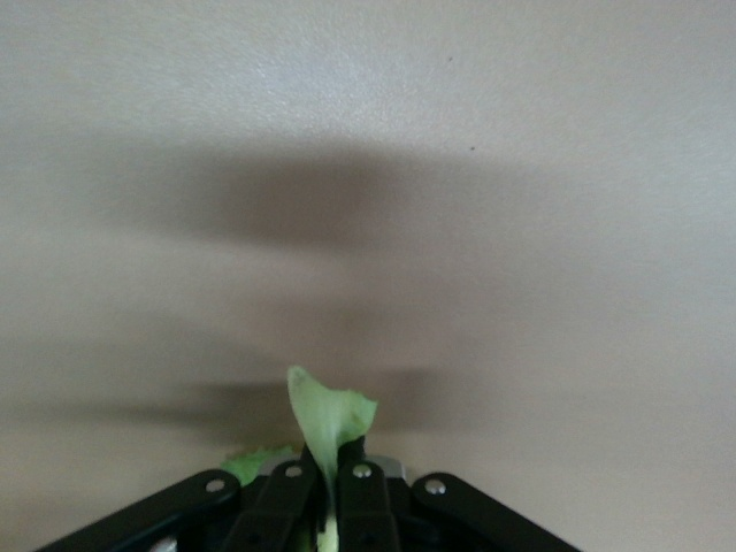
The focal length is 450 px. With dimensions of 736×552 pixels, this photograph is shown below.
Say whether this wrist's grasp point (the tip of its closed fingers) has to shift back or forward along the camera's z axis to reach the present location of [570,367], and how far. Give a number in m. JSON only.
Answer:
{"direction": "forward", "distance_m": 0.020}

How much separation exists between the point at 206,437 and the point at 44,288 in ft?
0.265

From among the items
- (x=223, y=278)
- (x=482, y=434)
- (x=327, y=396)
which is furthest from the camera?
(x=482, y=434)

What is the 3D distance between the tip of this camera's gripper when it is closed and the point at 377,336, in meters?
0.040

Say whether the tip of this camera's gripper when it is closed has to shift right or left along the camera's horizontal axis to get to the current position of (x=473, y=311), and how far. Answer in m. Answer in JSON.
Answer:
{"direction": "right", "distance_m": 0.050}

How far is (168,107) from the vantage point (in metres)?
0.142

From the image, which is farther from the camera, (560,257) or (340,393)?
(560,257)

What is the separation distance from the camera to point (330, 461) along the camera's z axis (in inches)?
5.07

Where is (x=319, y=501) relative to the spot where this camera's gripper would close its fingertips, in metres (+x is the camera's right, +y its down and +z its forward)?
(-0.004, 0.004, -0.037)

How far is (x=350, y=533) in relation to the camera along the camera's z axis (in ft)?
0.291

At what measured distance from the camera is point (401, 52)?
14.4cm

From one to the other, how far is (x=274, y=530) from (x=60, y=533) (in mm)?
155

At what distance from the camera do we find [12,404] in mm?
166

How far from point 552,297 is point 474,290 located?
32 millimetres

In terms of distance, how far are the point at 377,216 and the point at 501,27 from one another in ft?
0.243

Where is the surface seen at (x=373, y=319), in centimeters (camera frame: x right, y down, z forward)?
(0.1, 1.6, 16.9)

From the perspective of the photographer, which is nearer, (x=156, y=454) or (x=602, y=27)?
(x=602, y=27)

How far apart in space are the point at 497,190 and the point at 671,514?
0.606 feet

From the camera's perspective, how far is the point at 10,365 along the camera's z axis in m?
0.162

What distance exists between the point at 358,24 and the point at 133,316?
12.7cm

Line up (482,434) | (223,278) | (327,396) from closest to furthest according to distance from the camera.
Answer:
(327,396) < (223,278) < (482,434)

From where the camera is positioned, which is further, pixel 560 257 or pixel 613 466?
pixel 613 466

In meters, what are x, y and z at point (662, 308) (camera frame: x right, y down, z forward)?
(0.119, 0.013, 0.180)

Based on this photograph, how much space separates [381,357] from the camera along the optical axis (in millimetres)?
174

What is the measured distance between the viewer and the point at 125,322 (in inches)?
6.33

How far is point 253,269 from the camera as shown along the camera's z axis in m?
0.160

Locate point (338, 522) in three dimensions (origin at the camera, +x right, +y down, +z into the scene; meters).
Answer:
(-0.008, 0.058, 0.104)
